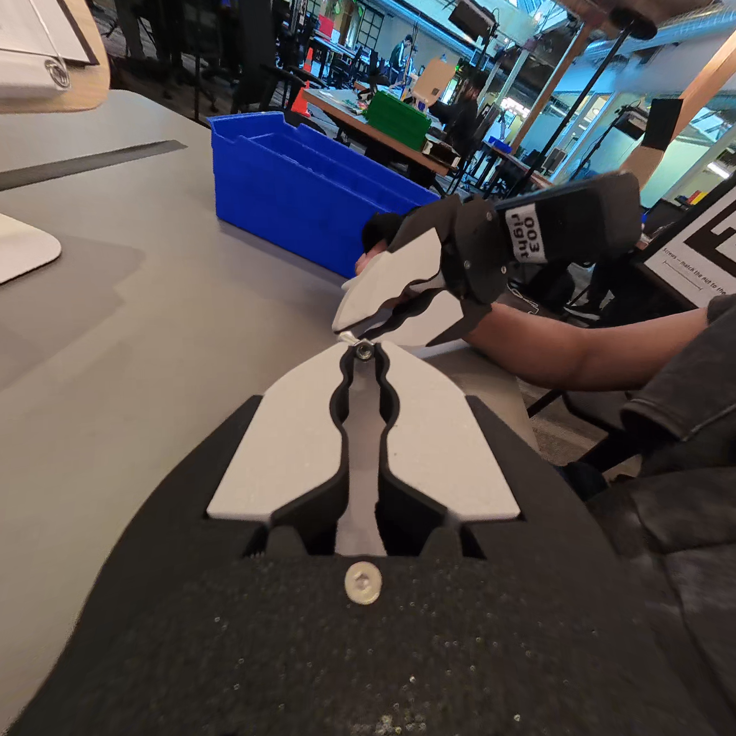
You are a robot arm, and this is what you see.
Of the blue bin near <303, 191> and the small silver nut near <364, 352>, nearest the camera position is the small silver nut.
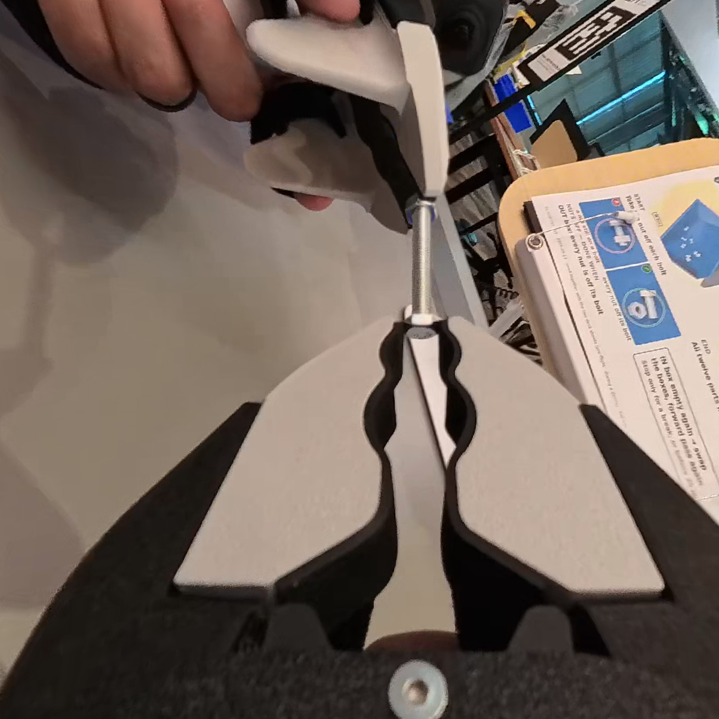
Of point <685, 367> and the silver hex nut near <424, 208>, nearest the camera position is the silver hex nut near <424, 208>.
